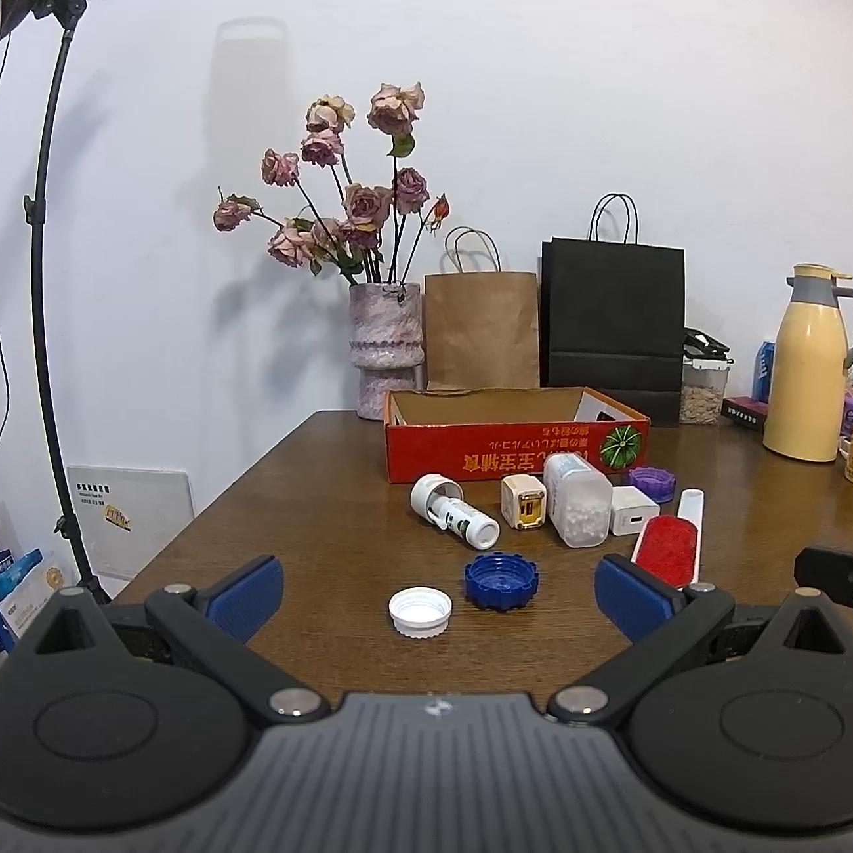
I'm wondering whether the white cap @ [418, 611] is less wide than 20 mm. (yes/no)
No
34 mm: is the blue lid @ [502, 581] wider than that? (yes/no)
Yes
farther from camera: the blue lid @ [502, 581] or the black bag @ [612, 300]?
The black bag
